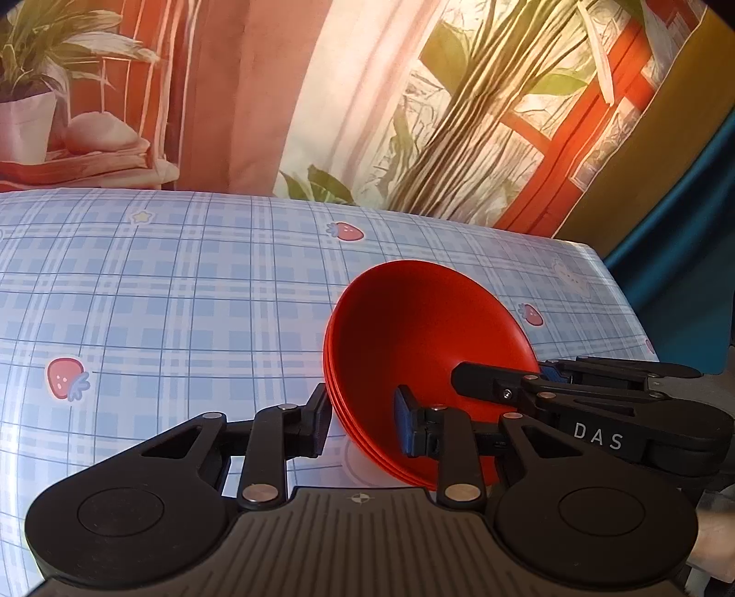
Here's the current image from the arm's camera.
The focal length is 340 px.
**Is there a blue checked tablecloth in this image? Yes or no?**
Yes.

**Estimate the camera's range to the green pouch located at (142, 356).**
Not visible.

